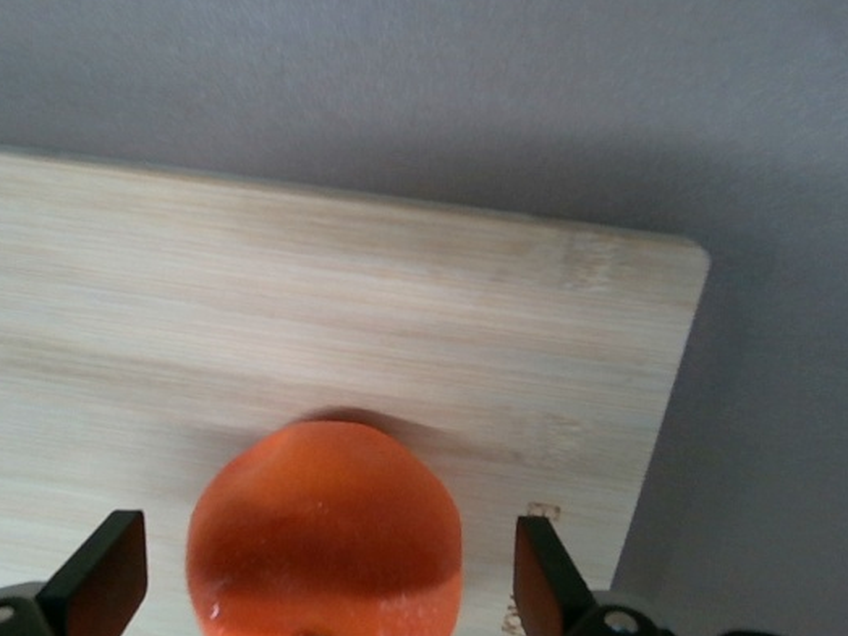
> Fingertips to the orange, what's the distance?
Distance is 0.019m.
